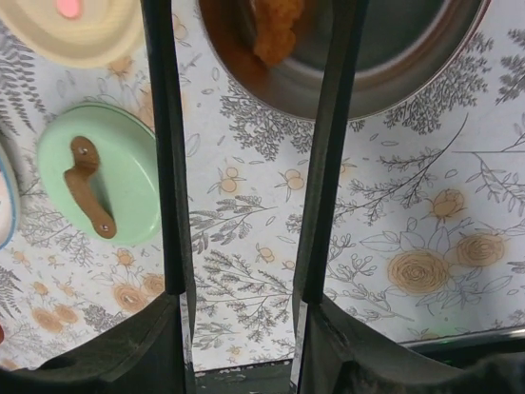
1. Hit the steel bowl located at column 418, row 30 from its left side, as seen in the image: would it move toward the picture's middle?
No
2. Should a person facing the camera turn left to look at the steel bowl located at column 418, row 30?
Yes
